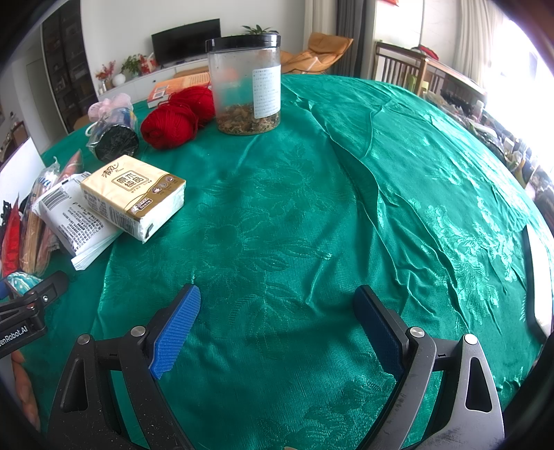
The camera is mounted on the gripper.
Looking at this photo, is pixel (401, 117) or pixel (423, 232) farther from where the picture was taken? Answer: Pixel (401, 117)
Looking at this photo, is pixel (387, 285) or pixel (262, 189) farther from where the picture was taken? Answer: Pixel (262, 189)
Report the depth value at pixel (105, 268). Answer: 12.6 cm
What distance is there between pixel (253, 214) and pixel (401, 117)? Answer: 33.6 cm
What's the camera depth reading for pixel (363, 213)? Answer: 15.2 cm
Distance between pixel (423, 232) and pixel (262, 189) please Answer: 13.5 cm
how about pixel (253, 214), is it farther than 11 cm from the camera
Yes or no? Answer: Yes
Q: distance between pixel (363, 213) and pixel (387, 285)? Answer: 5.9 cm
